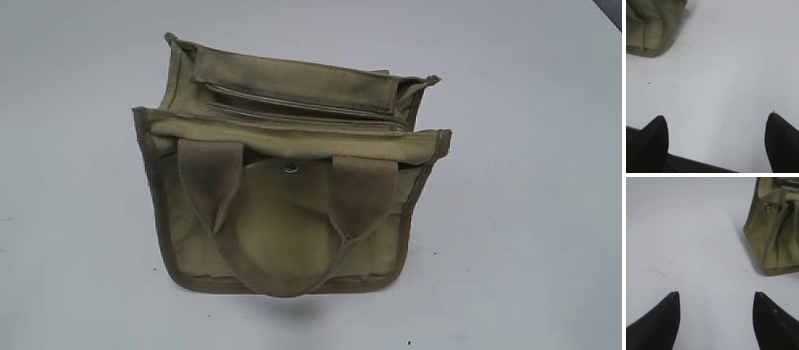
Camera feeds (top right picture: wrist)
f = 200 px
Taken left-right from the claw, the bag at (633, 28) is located 15 cm left.
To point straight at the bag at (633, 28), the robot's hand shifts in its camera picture up.
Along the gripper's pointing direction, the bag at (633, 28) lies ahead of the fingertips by 28 cm.
